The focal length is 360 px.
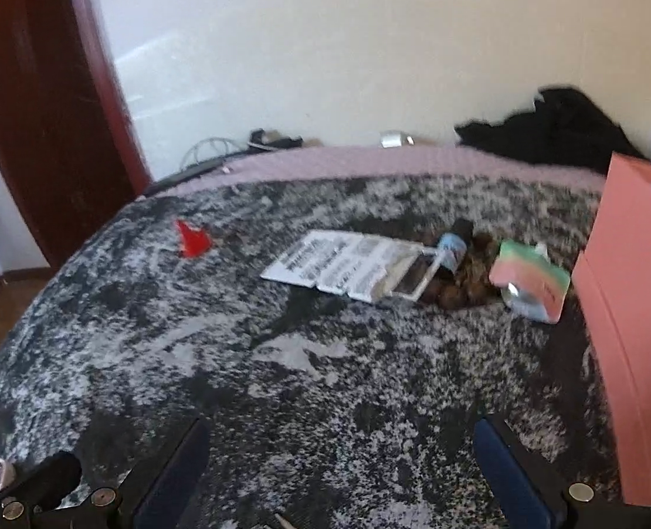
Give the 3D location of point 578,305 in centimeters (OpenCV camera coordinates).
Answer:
(21.9, 2.7, 25.5)

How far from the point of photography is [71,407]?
249mm

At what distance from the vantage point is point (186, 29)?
63.8 cm

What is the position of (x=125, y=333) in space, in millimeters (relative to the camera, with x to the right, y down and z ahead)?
(-202, 62, 317)

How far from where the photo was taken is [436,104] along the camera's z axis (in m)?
0.620

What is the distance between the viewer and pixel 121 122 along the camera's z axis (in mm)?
813

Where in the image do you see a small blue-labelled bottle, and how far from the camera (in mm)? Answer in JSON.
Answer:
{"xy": [450, 249], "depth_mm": 305}

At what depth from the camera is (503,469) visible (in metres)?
0.077

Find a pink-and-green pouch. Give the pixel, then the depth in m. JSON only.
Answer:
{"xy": [527, 282], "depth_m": 0.261}

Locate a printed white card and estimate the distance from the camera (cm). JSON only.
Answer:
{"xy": [344, 268], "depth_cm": 31.3}

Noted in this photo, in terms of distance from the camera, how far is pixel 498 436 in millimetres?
85

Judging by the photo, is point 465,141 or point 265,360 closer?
point 265,360

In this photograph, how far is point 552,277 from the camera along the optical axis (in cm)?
27.4

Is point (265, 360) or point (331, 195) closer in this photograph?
point (265, 360)

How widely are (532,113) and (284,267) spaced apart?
20.62 inches

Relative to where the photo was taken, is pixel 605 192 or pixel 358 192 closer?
pixel 605 192

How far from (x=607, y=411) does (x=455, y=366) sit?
0.120m

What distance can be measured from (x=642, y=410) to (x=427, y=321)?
17.6 centimetres

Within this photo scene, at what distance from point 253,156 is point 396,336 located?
0.537 metres

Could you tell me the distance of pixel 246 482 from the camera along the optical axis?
0.612 ft
